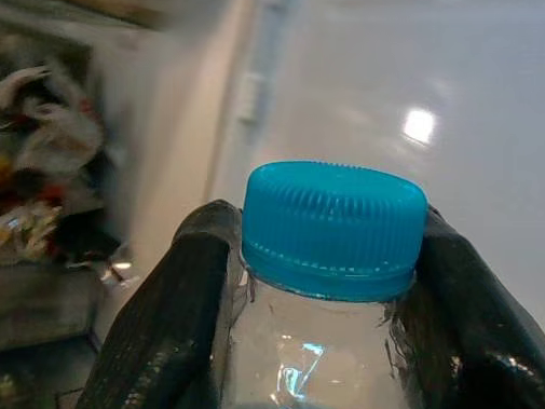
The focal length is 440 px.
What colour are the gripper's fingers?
The gripper's fingers are black.
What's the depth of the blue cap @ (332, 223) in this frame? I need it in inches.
2.5 inches
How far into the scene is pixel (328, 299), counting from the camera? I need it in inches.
2.6 inches
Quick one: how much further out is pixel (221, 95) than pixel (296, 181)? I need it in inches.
11.7 inches
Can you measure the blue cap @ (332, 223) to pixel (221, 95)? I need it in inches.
12.7 inches
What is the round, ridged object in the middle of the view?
A bottle cap
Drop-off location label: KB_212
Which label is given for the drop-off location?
The drop-off location label is KB_212.
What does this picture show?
Two black gripper fingers hold a clear bottle with a blue cap in front of a shiny pale surface, with a blurry pile of bags and clutter to the left.
